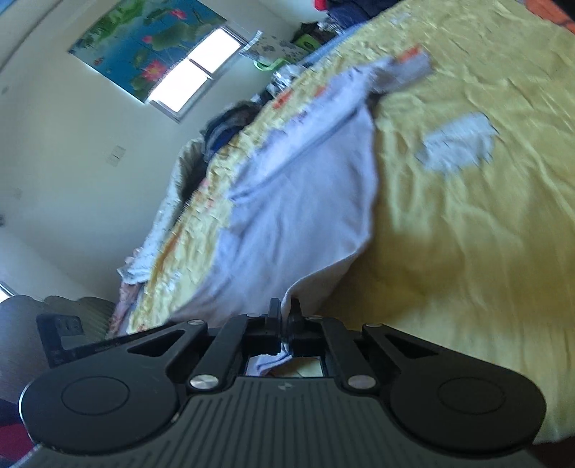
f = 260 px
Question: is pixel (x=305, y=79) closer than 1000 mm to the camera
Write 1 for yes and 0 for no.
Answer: 1

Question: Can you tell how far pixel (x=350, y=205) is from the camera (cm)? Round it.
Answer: About 23 cm.

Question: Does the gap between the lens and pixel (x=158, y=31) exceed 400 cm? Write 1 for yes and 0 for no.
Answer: 0

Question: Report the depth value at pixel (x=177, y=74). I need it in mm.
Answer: About 2031 mm.

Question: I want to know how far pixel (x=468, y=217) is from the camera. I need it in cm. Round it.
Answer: About 14 cm.

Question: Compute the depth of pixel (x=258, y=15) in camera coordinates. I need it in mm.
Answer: About 2148 mm.

